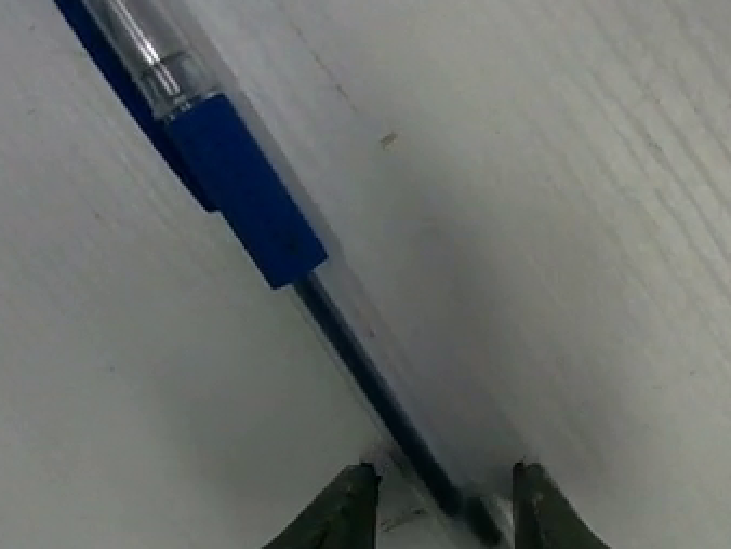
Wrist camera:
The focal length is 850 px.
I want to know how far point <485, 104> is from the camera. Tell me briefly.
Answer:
In camera coordinates, point <485, 104> has a depth of 13.2 centimeters.
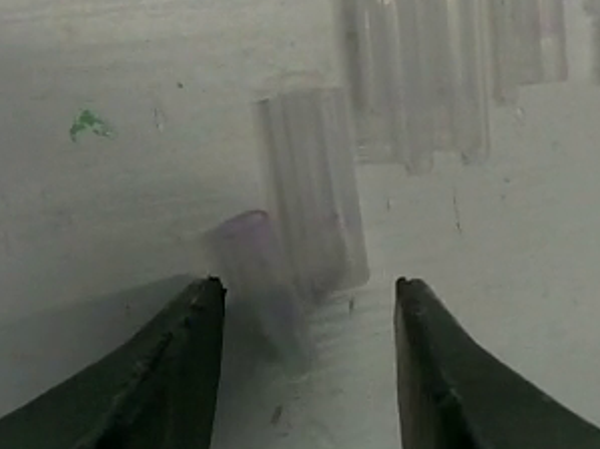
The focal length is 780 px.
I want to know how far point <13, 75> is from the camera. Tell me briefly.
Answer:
In camera coordinates, point <13, 75> has a depth of 13.5 centimeters.
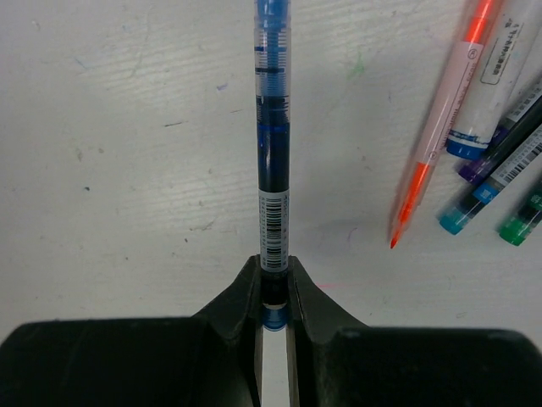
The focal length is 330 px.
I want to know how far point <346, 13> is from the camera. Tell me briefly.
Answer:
In camera coordinates, point <346, 13> has a depth of 13.4 centimeters.
